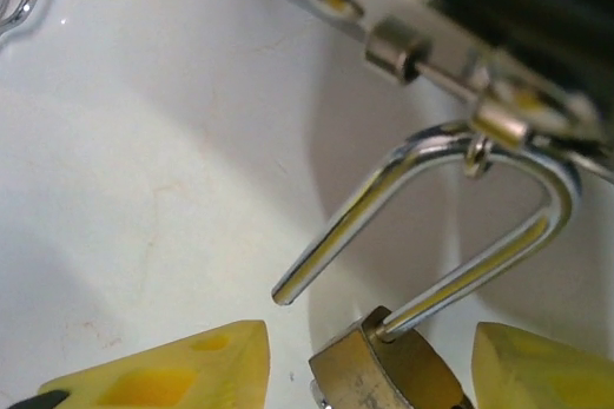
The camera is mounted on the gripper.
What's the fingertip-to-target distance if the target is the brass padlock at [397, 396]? Roughly 0.5 inches.
